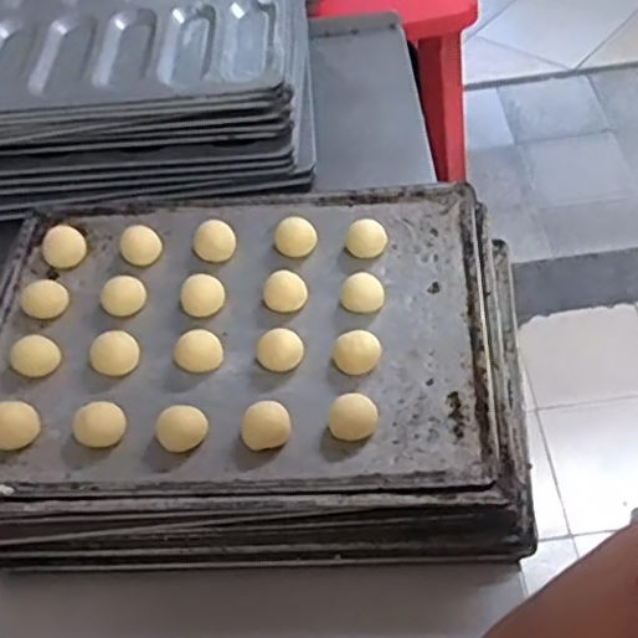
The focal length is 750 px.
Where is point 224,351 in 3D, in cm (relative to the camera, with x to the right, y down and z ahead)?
(-8.3, 3.0, 67.5)

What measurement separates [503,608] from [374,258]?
338 millimetres

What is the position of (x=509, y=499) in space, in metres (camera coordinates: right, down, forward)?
(0.145, 0.137, 0.553)

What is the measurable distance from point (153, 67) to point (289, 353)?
0.368m

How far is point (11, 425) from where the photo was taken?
0.635 m

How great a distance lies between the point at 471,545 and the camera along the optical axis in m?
0.581

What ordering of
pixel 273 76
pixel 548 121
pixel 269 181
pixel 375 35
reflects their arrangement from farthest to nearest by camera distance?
pixel 548 121 → pixel 375 35 → pixel 269 181 → pixel 273 76

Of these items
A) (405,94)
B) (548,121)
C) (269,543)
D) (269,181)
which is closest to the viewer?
(269,543)

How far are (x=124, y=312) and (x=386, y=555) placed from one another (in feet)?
1.083

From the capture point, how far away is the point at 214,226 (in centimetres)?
75.6

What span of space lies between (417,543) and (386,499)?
5.4 centimetres

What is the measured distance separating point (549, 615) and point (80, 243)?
57.8 cm

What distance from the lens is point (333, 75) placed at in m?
1.108

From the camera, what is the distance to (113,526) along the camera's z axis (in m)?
0.596

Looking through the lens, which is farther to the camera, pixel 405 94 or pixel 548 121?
pixel 548 121

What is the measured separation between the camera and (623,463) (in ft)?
5.035

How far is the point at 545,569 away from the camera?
1427 millimetres

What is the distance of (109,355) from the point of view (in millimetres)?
678

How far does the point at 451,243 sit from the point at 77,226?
1.267 ft

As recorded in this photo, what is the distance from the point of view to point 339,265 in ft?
2.395

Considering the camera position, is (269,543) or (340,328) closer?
(269,543)

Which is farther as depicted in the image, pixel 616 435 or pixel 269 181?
pixel 616 435

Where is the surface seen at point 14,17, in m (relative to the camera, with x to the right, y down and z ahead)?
(-0.347, -0.343, 0.923)
